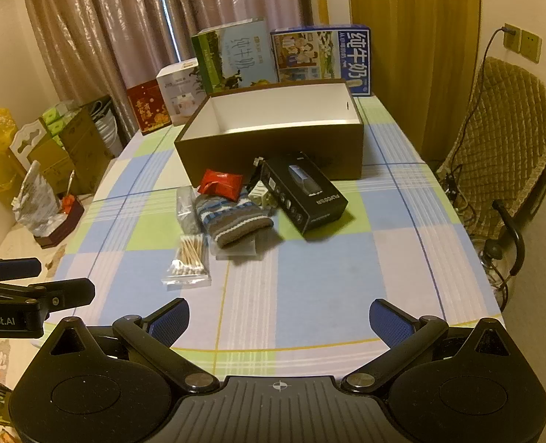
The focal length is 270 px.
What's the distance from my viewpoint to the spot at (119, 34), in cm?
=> 121.6cm.
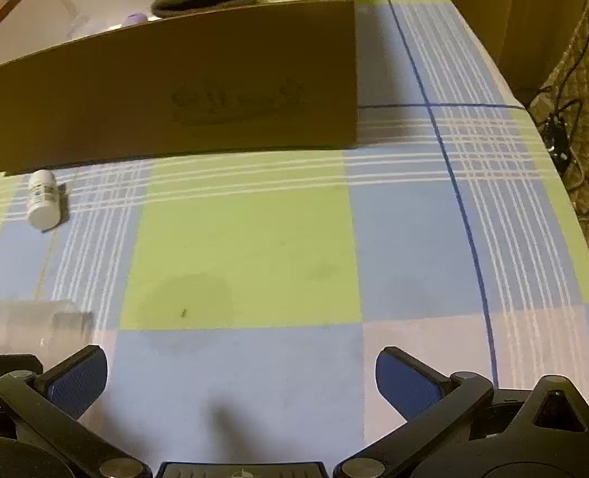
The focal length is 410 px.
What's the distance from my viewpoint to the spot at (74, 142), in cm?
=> 29.4cm.
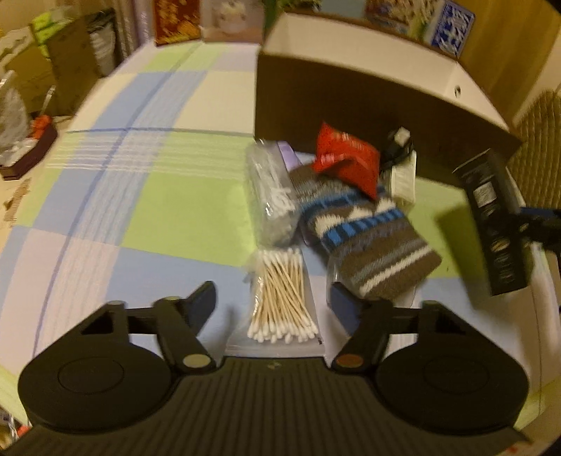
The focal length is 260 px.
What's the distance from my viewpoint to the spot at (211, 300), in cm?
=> 13.1cm.
